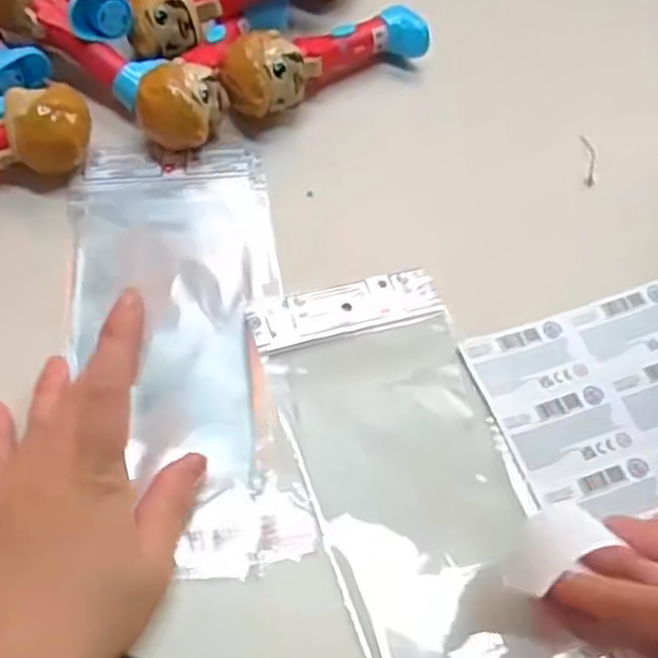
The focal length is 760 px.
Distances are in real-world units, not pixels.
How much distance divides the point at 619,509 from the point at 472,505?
2.67 inches

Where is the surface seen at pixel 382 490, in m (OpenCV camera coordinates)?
(0.024, 0.075, 0.346)

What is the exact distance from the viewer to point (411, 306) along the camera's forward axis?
1.315 ft

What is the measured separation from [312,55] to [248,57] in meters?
0.044

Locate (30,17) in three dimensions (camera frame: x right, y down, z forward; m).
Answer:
(-0.171, -0.175, 0.443)

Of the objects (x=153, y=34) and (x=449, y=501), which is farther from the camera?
(x=153, y=34)

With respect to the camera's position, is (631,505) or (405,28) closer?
(631,505)

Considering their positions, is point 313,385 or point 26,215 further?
point 26,215

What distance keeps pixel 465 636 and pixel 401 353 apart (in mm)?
138

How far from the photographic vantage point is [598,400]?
380mm

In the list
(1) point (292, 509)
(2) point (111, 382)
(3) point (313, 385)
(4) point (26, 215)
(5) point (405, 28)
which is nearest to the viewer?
(2) point (111, 382)

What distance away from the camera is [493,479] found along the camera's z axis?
350mm

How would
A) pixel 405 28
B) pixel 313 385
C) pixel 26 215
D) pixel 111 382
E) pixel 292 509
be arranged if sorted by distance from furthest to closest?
pixel 405 28, pixel 26 215, pixel 313 385, pixel 292 509, pixel 111 382

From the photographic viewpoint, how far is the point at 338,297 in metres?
0.399

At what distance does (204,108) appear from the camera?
16.76 inches

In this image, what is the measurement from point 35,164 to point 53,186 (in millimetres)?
19

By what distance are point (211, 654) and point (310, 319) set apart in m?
0.170

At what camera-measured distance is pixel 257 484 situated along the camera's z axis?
1.117 feet

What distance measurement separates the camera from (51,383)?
1.124 feet

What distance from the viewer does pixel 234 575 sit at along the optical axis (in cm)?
31.6

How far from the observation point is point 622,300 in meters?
0.412

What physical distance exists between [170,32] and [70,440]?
26.8 cm

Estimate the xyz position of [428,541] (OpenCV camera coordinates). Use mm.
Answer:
(44, 95, 333)
